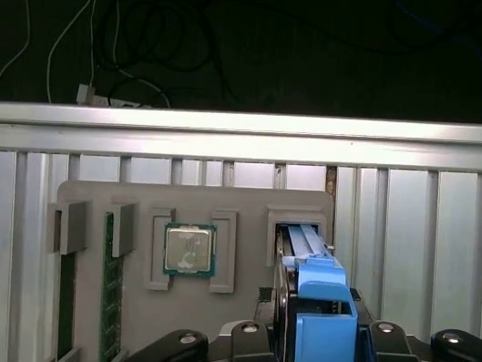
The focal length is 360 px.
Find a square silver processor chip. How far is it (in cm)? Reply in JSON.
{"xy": [189, 242], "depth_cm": 25.7}
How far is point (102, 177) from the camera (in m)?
0.28
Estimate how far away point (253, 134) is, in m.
0.28
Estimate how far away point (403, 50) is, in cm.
112.3
